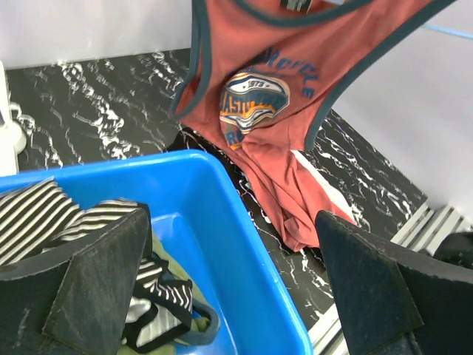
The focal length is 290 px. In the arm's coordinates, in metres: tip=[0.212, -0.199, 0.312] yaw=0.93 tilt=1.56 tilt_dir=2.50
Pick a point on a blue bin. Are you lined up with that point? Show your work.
Blue bin: at (204, 227)
Going straight down, the gripper lands at: (181, 310)
Gap right in the image ≈ 0.029 m
Gap up in the image ≈ 0.142 m
Image right, in the arm's axes = (cos(yaw), sin(yaw)) = (cos(0.93), sin(0.93)) = (0.598, 0.802)
Image up, in the arm's axes = (-sin(yaw), cos(yaw)) = (-0.802, 0.598)
Move = gap right × image right + gap up × image up = 0.029 × (0.598, 0.802) + 0.142 × (-0.802, 0.598) = (-0.097, 0.108) m
Goal = tip + move = (0.212, -0.199) + (-0.097, 0.108) = (0.115, -0.091) m
Length of the move = √((-0.097)² + 0.108²) = 0.145 m
Lined up (within 0.02 m)? 0.145 ≥ 0.02, so no
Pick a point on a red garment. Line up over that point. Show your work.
Red garment: at (275, 66)
Going straight down, the gripper lands at: (181, 310)
Gap right in the image ≈ 0.082 m
Gap up in the image ≈ 0.328 m
Image right, in the arm's axes = (cos(yaw), sin(yaw)) = (cos(0.93), sin(0.93)) = (0.598, 0.802)
Image up, in the arm's axes = (-sin(yaw), cos(yaw)) = (-0.802, 0.598)
Move = gap right × image right + gap up × image up = 0.082 × (0.598, 0.802) + 0.328 × (-0.802, 0.598) = (-0.214, 0.262) m
Goal = tip + move = (0.212, -0.199) + (-0.214, 0.262) = (-0.002, 0.063) m
Length of the move = √((-0.214)² + 0.262²) = 0.338 m
Already lined up (within 0.02 m)? 0.338 ≥ 0.02, so no
